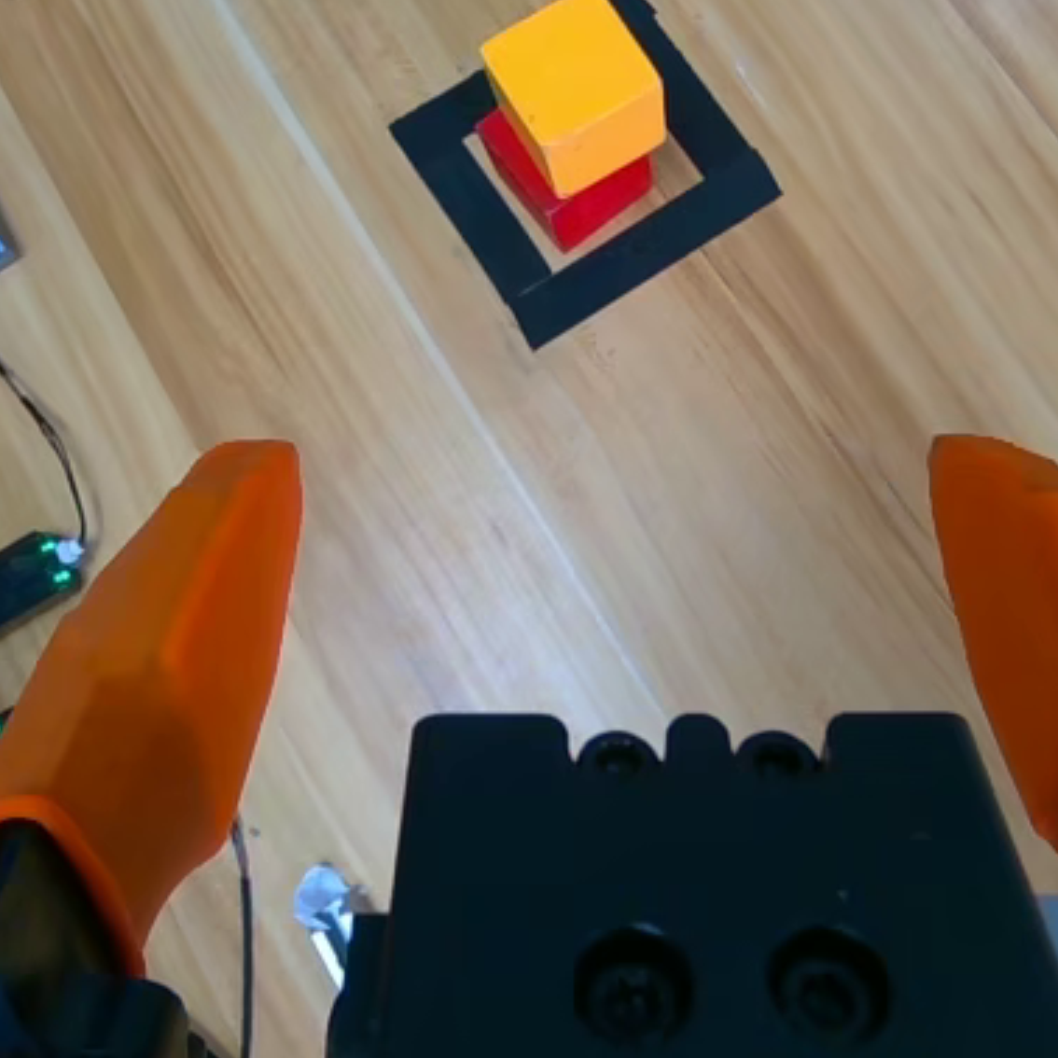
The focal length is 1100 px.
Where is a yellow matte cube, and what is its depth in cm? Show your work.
Location: (577, 85)
Edge pixels: (535, 16), (626, 167)
Size in the image = √((626 - 535)² + (167 - 16)²) = 176 px
Actual size ≈ 5.1 cm
Depth = focal length · actual size / size in the image = 1100 · 5.1 / 176 = 31.9 cm
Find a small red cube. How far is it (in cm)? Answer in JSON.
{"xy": [577, 216], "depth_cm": 36.7}
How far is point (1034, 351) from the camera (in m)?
0.361
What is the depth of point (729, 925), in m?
0.069
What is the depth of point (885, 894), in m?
0.071
